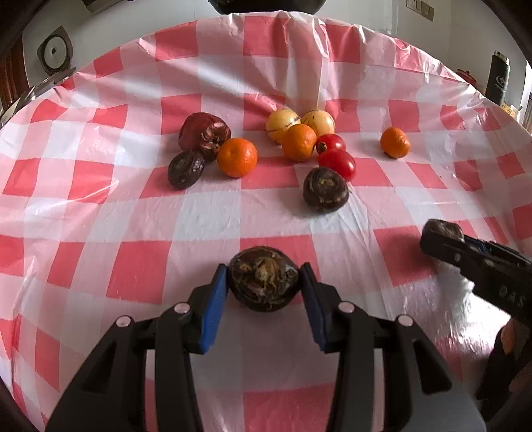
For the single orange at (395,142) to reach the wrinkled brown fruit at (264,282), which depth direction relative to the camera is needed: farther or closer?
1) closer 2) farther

1

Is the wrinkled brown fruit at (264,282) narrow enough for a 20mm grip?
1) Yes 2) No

2

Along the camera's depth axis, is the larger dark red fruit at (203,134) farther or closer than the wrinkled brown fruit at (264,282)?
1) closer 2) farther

2

